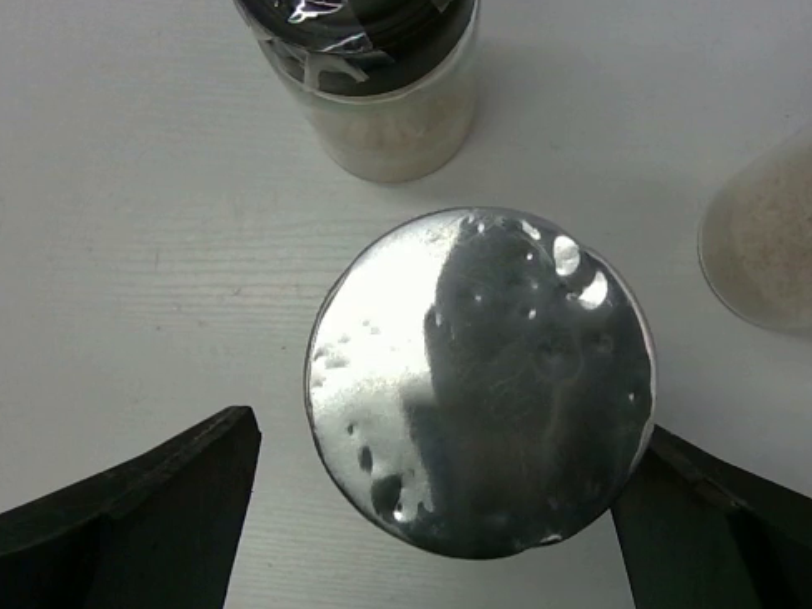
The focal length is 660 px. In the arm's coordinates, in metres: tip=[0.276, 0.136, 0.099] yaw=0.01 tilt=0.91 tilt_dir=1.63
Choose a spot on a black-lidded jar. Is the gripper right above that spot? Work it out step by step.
Black-lidded jar: pixel (356, 34)
Spot straight below the gripper: (425, 422)
Gap right in the picture ≈ -0.015 m
Gap up in the picture ≈ 0.088 m
Picture right, in the arm's axes = (cos(yaw), sin(yaw)) = (cos(0.01), sin(0.01)) = (1.000, 0.010)
Picture up, in the arm's axes = (-sin(yaw), cos(yaw)) = (-0.010, 1.000)
Move = gap right · picture right + gap up · picture up = -0.015 · (1.000, 0.010) + 0.088 · (-0.010, 1.000) = (-0.016, 0.088) m
New position = tip + move = (0.276, 0.136) + (-0.016, 0.088) = (0.260, 0.224) m
Length of the move = √((-0.016)² + 0.088²) = 0.089 m
Lined up (within 0.02 m)? 0.089 ≥ 0.02, so no
